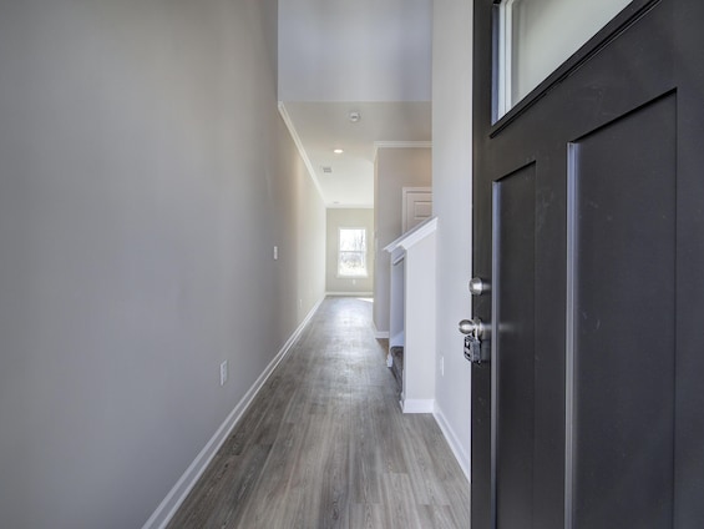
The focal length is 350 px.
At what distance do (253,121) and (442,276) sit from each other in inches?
70.0

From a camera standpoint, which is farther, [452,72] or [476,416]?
[452,72]

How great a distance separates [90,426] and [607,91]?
1.40 metres

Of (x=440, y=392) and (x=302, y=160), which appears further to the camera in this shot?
(x=302, y=160)

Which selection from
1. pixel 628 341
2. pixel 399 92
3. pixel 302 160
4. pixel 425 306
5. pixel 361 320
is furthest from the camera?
pixel 361 320

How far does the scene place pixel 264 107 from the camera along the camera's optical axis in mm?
2871

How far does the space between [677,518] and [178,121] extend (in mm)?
1810

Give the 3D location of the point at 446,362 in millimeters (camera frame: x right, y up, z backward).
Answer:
(565, -585, -2089)

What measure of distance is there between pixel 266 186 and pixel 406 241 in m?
1.37

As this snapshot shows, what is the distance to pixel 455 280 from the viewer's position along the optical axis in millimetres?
1921

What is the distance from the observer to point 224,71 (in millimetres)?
1994

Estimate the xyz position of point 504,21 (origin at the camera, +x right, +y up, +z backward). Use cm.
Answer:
(36, 57, -82)

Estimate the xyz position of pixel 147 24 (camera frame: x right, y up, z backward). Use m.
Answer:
(-0.75, 0.88, -1.25)

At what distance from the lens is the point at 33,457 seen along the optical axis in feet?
2.64

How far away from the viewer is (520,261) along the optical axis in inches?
28.9

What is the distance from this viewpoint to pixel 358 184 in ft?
22.5

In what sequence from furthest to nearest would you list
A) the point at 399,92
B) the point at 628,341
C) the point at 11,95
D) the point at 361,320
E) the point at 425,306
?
the point at 361,320 > the point at 399,92 > the point at 425,306 > the point at 11,95 > the point at 628,341

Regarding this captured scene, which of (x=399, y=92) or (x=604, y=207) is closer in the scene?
(x=604, y=207)

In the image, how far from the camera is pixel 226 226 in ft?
6.70

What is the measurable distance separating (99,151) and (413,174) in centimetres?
397

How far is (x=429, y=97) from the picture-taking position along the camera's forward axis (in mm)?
3319

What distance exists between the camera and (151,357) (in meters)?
1.28

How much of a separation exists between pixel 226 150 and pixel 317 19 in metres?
2.14
